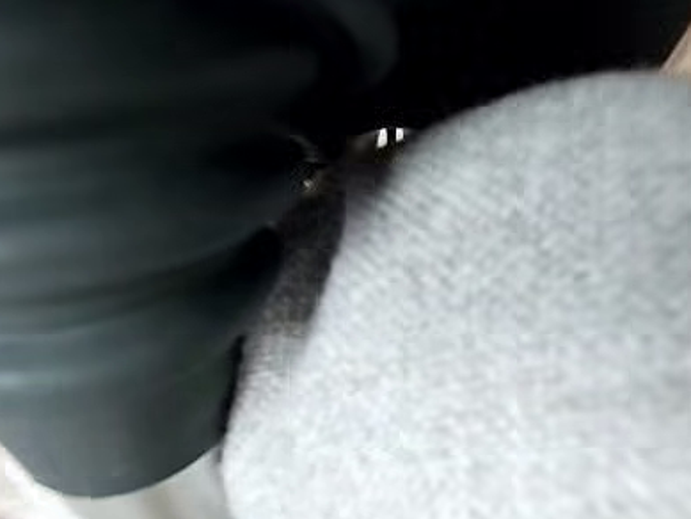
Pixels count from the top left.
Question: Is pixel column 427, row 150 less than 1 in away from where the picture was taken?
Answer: No.

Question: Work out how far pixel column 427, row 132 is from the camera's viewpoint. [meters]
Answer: 0.064 m.

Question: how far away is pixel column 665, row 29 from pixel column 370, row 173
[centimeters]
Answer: 3.9 cm.

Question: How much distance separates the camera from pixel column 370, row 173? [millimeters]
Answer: 65 mm.

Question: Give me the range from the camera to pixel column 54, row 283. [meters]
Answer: 0.046 m.

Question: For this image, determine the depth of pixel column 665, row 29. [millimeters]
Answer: 64 mm.

